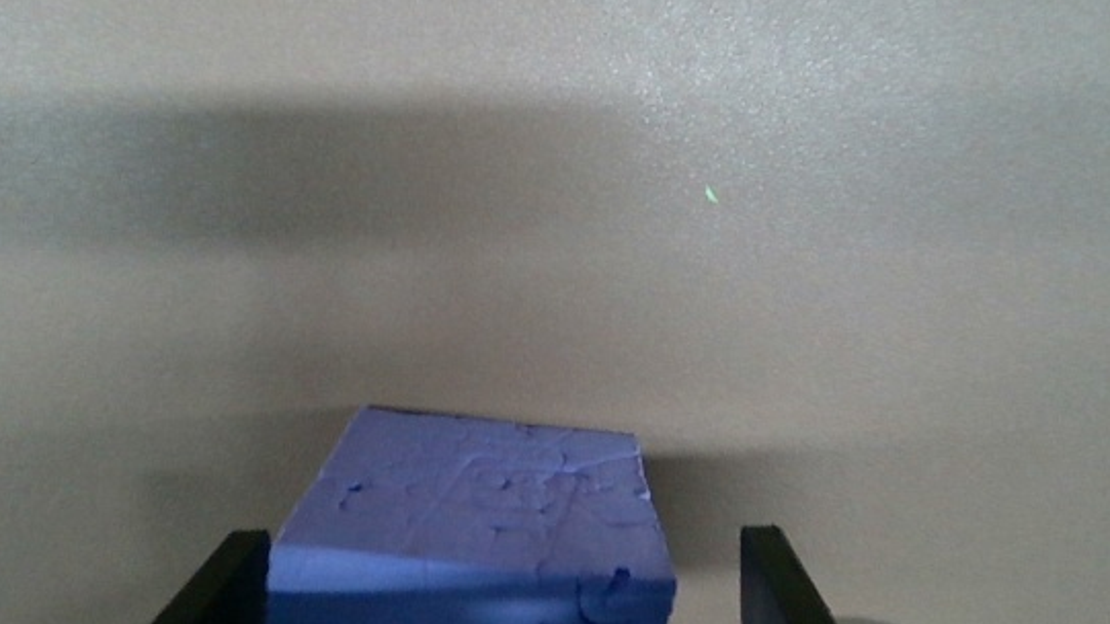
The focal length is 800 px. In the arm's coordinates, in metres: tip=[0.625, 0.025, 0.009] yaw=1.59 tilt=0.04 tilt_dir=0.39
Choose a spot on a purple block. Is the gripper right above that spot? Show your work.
Purple block: at (470, 579)
Going straight down, the gripper lands at: (508, 538)
Gap right in the picture ≈ -0.004 m
Gap up in the picture ≈ 0.017 m, after correcting for the viewing angle (in raw pixels, the point is below the landing spot)
Picture right, in the arm's axes = (cos(yaw), sin(yaw)) = (cos(1.59), sin(1.59)) = (-0.019, 1.000)
Picture up, in the arm's axes = (-sin(yaw), cos(yaw)) = (-1.000, -0.019)
Move = gap right · picture right + gap up · picture up = -0.004 · (-0.019, 1.000) + 0.017 · (-1.000, -0.019) = (-0.017, -0.004) m
New position = tip + move = (0.625, 0.025) + (-0.017, -0.004) = (0.608, 0.021) m
Distance to move = √((-0.017)² + (-0.004)²) = 0.017 m
Lined up (within 0.02 m)? 0.017 < 0.02, so yes
